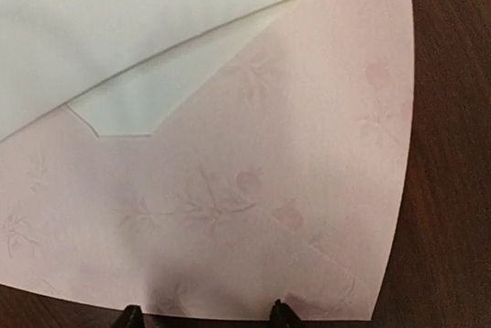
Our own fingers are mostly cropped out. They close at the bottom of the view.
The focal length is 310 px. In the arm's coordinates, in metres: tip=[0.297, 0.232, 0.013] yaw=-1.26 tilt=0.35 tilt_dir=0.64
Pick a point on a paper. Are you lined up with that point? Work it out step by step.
Paper: at (259, 197)
Spot straight below the gripper: (208, 315)
Gap right in the image: about 0.015 m
Gap up in the image: about 0.041 m
Image right, in the arm's axes = (cos(yaw), sin(yaw)) = (cos(-1.26), sin(-1.26)) = (0.306, -0.952)
Image up, in the arm's axes = (-sin(yaw), cos(yaw)) = (0.952, 0.306)
Move = gap right * image right + gap up * image up = 0.015 * (0.306, -0.952) + 0.041 * (0.952, 0.306) = (0.044, -0.002) m
Target = tip + move = (0.297, 0.232) + (0.044, -0.002) = (0.341, 0.230) m
Distance to move = sqrt(0.044^2 + (-0.002)^2) = 0.044 m
Lined up (within 0.02 m)? 0.044 >= 0.02, so no
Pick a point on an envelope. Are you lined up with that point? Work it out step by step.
Envelope: at (184, 114)
Spot straight below the gripper: (208, 315)
Gap right in the image: about -0.005 m
Gap up in the image: about 0.066 m
Image right, in the arm's axes = (cos(yaw), sin(yaw)) = (cos(-1.26), sin(-1.26)) = (0.306, -0.952)
Image up, in the arm's axes = (-sin(yaw), cos(yaw)) = (0.952, 0.306)
Move = gap right * image right + gap up * image up = -0.005 * (0.306, -0.952) + 0.066 * (0.952, 0.306) = (0.061, 0.025) m
Target = tip + move = (0.297, 0.232) + (0.061, 0.025) = (0.358, 0.257) m
Distance to move = sqrt(0.061^2 + 0.025^2) = 0.066 m
Lined up (within 0.02 m)? 0.066 >= 0.02, so no
